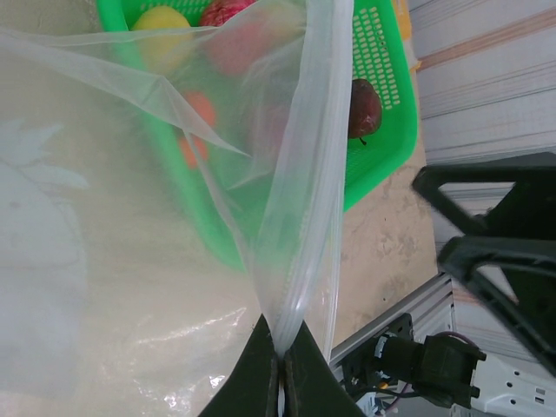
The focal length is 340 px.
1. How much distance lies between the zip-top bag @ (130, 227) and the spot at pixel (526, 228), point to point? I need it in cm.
28.6 centimeters
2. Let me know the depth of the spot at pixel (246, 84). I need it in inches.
13.1 inches
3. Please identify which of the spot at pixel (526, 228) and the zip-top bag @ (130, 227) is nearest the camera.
the spot at pixel (526, 228)
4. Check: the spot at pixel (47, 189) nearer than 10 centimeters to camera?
no
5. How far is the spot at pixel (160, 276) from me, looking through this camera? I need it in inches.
12.4 inches
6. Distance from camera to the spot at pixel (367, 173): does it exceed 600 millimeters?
no
